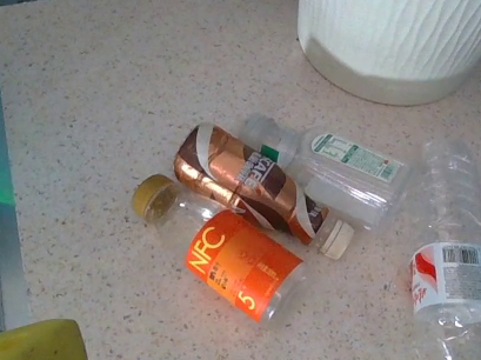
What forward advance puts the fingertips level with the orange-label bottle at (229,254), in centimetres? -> 21.0 centimetres
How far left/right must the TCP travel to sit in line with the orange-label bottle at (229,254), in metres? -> left: 0.057 metres
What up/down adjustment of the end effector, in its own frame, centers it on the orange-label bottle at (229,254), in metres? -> down: 0.134 metres
